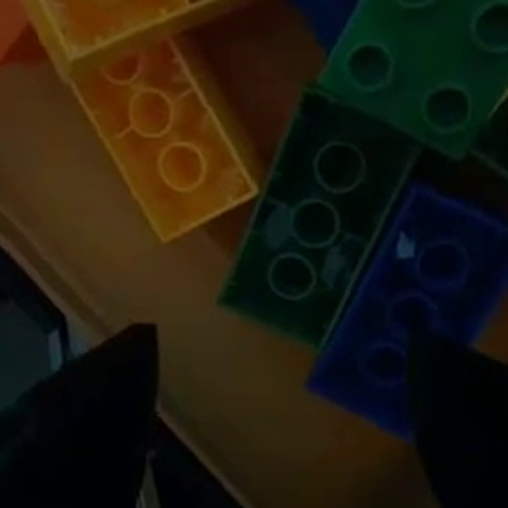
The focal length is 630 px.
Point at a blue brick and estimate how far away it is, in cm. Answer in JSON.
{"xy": [449, 259], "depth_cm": 15.3}
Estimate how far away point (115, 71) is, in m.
0.16
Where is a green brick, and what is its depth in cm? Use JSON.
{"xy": [344, 161], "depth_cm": 15.5}
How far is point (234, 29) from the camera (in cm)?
17.0
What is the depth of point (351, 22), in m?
0.12
